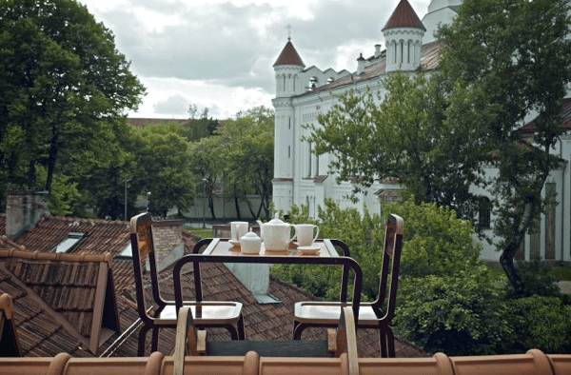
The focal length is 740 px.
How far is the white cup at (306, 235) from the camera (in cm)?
430.5
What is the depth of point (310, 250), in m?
4.125
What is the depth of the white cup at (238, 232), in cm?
449.6
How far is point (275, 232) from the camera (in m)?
4.113
